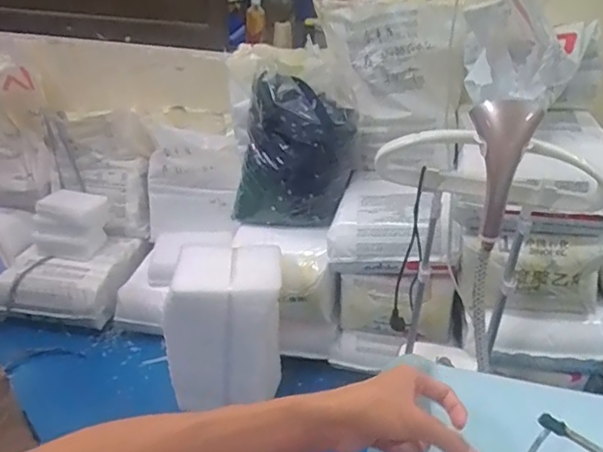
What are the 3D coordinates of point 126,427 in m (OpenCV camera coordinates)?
(-0.144, 0.166, 0.437)

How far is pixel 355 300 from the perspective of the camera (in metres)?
1.576

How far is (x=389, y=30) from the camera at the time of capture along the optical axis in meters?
1.559

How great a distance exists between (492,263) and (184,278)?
77.0 centimetres

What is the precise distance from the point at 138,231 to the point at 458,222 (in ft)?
4.175

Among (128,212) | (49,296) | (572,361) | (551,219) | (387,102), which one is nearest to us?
(551,219)

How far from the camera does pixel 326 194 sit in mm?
1554

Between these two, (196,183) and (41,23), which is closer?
(196,183)

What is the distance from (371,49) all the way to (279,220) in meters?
0.584

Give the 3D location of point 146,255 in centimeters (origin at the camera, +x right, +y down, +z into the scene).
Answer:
(-56.6, 10.8, 194.7)

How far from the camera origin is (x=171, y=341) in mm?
1460

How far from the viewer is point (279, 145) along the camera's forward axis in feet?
4.923

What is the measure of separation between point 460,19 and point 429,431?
1282 millimetres

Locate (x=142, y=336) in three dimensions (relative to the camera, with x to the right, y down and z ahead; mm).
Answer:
(-541, 376, 1804)

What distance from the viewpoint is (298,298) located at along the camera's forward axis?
153.5 cm

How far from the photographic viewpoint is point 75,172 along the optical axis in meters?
2.049

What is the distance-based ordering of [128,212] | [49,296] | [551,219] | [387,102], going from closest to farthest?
[551,219]
[387,102]
[49,296]
[128,212]

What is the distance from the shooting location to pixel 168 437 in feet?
1.421

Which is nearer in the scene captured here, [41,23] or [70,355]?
[70,355]

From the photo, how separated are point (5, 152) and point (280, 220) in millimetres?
1252

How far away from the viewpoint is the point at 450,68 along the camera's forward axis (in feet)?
5.008

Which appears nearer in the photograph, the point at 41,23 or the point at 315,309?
the point at 315,309

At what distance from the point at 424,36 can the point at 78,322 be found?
1452 mm
